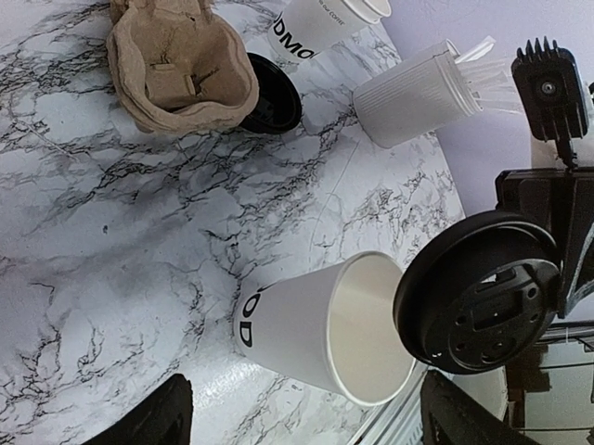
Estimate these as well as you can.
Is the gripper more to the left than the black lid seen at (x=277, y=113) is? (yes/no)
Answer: No
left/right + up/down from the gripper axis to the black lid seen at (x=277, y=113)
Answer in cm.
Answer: Left: 2.7 cm, up: 6.8 cm
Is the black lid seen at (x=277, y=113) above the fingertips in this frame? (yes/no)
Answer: Yes
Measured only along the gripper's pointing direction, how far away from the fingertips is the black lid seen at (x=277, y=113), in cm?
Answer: Approximately 25.2 cm
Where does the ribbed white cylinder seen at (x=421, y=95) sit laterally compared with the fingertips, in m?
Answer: Right: 0.145 m
